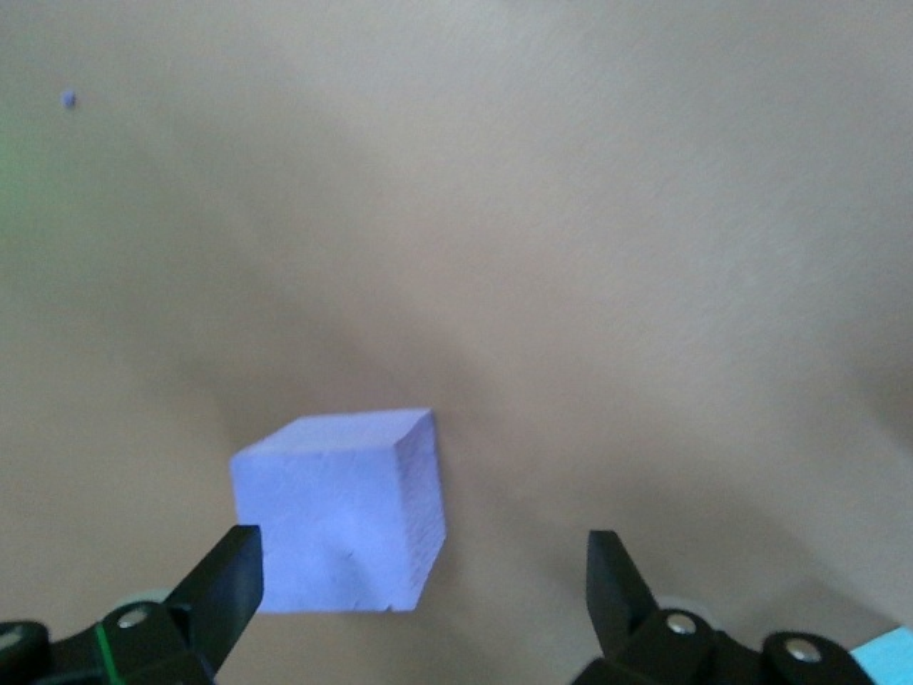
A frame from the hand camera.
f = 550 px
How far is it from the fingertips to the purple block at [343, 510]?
3.9 cm
